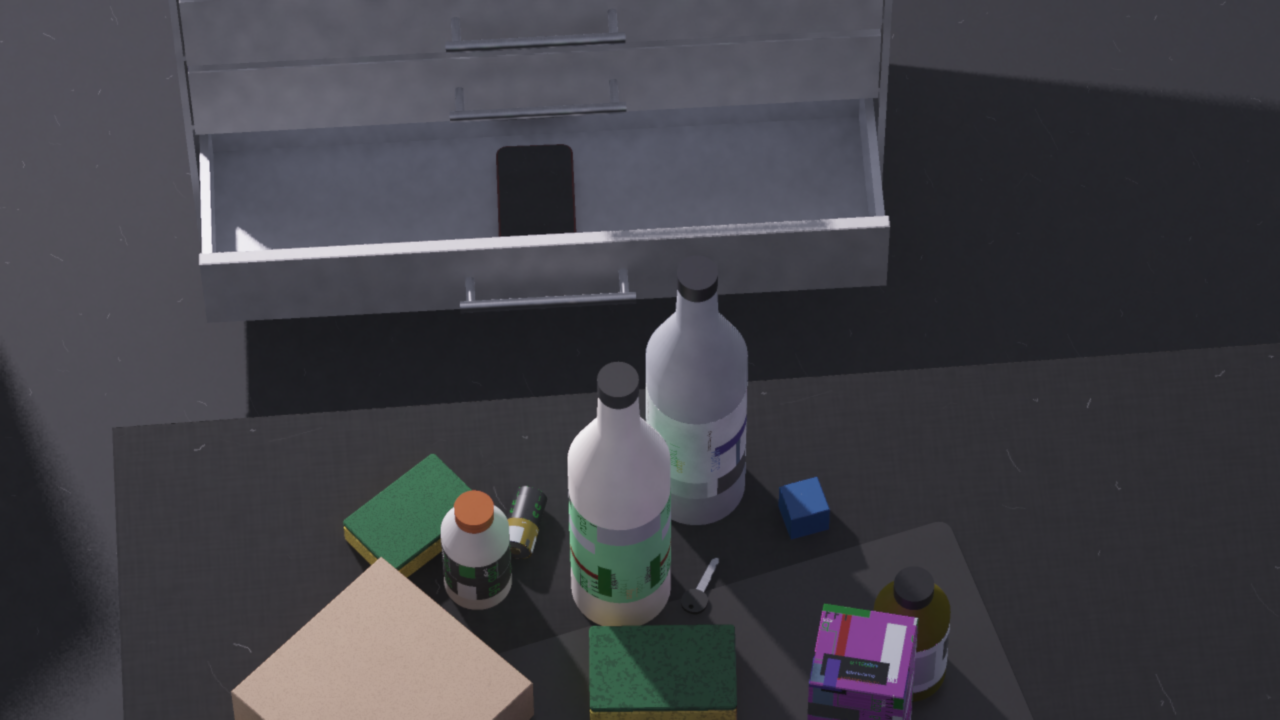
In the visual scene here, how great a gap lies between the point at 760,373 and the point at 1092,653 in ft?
3.532

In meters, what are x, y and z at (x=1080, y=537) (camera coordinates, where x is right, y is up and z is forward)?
(0.339, -0.136, 4.424)

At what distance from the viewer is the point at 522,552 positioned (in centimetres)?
440.6

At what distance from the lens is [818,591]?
439.9cm

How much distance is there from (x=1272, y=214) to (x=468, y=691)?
4.770ft

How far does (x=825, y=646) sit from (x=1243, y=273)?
1410 millimetres

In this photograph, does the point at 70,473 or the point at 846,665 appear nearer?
the point at 846,665

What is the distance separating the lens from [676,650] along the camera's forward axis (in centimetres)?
433.2

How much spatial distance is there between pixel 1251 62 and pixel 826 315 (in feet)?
1.666

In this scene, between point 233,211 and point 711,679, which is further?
point 233,211

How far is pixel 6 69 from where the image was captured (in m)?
5.588

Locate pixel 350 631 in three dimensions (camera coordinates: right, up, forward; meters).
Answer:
(-0.218, -0.204, 4.324)

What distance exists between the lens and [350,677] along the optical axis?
4.304 metres

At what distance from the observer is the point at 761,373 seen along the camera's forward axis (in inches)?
212.64

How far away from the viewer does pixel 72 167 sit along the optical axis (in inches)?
217.61

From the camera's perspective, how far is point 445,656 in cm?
431.3

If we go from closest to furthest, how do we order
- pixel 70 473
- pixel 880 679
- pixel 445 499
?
pixel 880 679
pixel 445 499
pixel 70 473
